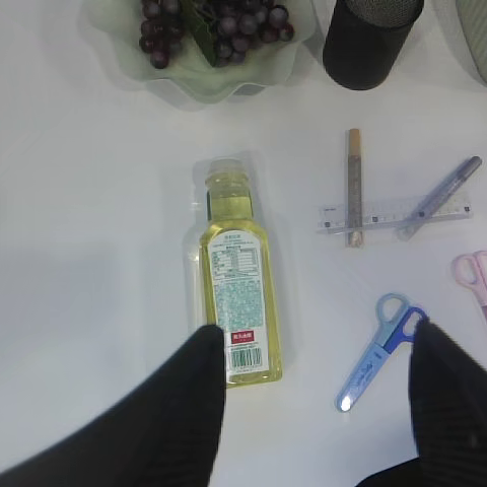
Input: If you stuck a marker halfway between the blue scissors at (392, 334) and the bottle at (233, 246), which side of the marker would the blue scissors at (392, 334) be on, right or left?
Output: right
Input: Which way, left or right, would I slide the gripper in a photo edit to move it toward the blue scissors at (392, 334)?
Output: right
